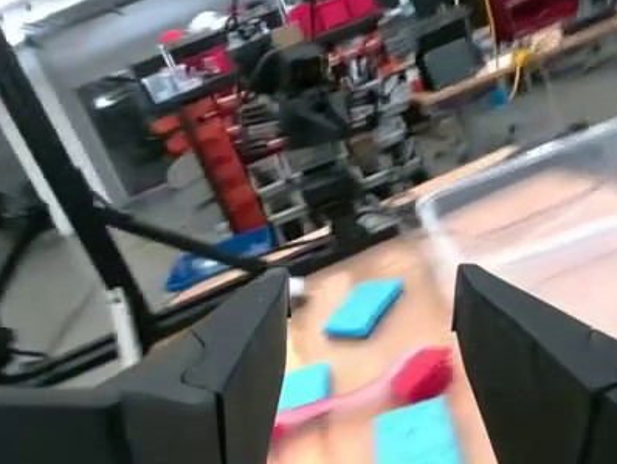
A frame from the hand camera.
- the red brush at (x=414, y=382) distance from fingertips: 371 mm.
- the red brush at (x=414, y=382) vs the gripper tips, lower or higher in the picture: Lower.
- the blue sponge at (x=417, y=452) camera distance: 385 mm.
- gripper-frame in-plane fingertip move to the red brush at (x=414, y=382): Right: 74 mm, down: 252 mm.
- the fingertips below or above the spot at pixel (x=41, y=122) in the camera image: Below.
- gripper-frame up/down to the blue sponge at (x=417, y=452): Down: 263 mm.
